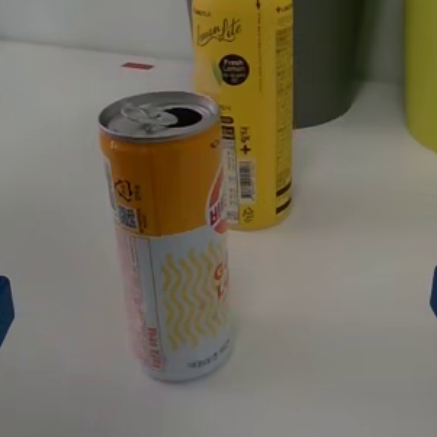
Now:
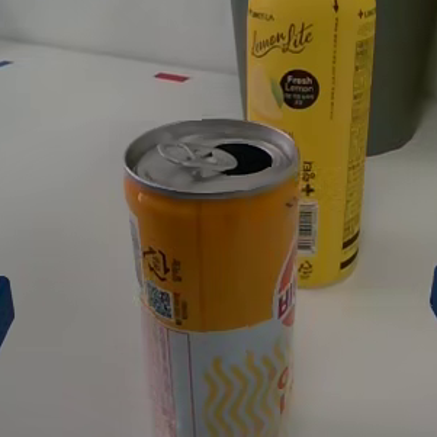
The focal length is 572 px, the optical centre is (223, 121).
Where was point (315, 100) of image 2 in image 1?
[247, 78]
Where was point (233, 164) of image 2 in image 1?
[174, 121]
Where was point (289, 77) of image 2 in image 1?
[225, 60]
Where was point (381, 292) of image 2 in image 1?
[309, 230]
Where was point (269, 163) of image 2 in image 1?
[200, 119]
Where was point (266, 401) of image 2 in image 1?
[206, 287]
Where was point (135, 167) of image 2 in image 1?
[107, 125]
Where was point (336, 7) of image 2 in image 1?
[258, 5]
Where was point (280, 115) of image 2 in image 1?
[220, 90]
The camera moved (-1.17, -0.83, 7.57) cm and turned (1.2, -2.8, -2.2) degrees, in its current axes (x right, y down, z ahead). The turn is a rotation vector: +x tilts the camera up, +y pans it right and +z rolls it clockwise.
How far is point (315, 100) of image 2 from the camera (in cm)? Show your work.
Match in image 1: (247, 78)
Lens distortion: small
Without the rotation = (247, 78) rotated by (-1.2, 2.8, 2.2) degrees = (276, 91)
Parallax in x = 276 - 315 = -39 px
Pixels from centre = 276 - 223 = 53 px
Depth = (focal length * move right - pixels from centre * move ahead) / parallax = (572 * (-1.17) - 53 * 7.57) / (-39) = (-669.24 - 401.21) / (-39) = -1070.45 / (-39) = 27.4 cm
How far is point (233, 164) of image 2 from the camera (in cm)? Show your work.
Match in image 1: (174, 121)
Lens distortion: small
Without the rotation = (174, 121) rotated by (-1.2, 2.8, 2.2) degrees = (202, 132)
Parallax in y = 132 - 164 = -32 px
Pixels from centre = 132 - 121 = 11 px
Depth = (focal length * move down - pixels from centre * move ahead) / parallax = (572 * (-0.83) - 11 * 7.57) / (-32) = (-474.76 - 83.27) / (-32) = -558.03 / (-32) = 17.4 cm
